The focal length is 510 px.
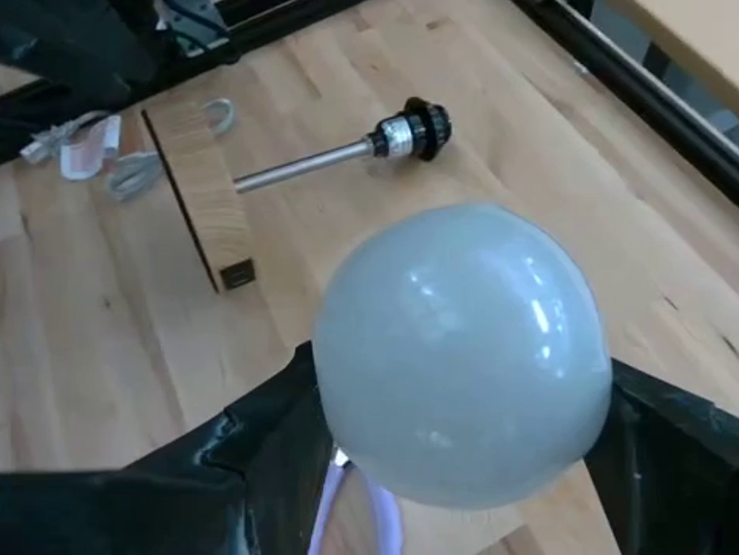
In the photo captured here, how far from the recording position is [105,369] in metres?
0.404

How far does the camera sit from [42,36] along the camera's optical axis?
23.8 cm

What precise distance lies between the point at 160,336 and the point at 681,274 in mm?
403

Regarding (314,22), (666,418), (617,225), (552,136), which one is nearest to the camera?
(666,418)

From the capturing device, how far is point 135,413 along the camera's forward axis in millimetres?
383

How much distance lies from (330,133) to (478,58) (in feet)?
0.549

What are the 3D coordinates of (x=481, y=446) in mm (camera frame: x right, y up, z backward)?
(19, -28, -81)

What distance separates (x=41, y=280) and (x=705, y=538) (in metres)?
0.513

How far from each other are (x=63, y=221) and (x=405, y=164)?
0.318 m

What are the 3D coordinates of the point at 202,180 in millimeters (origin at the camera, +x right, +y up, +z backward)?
(-110, 64, -345)

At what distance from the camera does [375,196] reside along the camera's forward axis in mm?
438

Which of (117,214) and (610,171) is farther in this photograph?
(117,214)

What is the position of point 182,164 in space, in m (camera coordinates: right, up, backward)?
(-0.124, 0.075, -0.345)

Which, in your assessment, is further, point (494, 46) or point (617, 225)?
point (494, 46)

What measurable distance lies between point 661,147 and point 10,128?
606 millimetres

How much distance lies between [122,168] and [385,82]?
26.8 centimetres

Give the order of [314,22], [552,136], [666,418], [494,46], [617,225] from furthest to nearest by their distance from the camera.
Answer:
[314,22], [494,46], [552,136], [617,225], [666,418]

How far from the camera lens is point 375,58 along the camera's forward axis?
519 mm

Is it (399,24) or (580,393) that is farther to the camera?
(399,24)

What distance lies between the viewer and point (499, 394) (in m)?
0.080

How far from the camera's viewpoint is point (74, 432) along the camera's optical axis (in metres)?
0.384

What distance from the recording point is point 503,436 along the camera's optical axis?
0.081m

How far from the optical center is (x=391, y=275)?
8.7 cm
